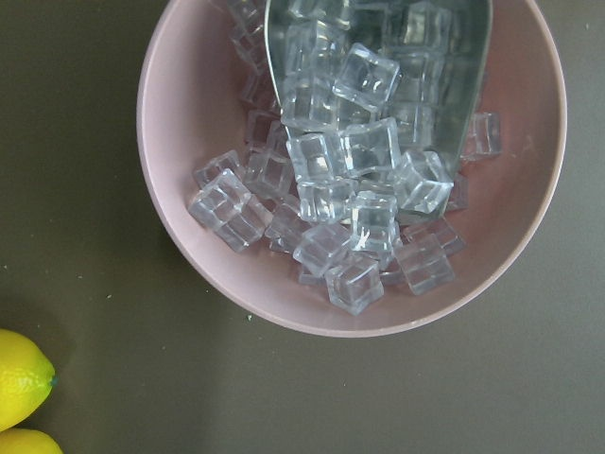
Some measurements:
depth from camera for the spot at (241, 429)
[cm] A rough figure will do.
Seen from the camera, the spot at (241, 429) lies at a depth of 32 centimetres.

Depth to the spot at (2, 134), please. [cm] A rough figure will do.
In this image, the depth of the spot at (2, 134) is roughly 29 centimetres.

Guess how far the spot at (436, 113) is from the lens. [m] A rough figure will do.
The spot at (436, 113) sits 0.21 metres from the camera.

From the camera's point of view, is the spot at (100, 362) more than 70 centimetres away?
No

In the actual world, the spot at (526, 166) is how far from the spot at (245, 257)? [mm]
The actual distance between the spot at (526, 166) and the spot at (245, 257) is close to 158 millimetres.

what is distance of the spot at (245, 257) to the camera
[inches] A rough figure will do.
In this image, the depth of the spot at (245, 257) is roughly 10 inches.

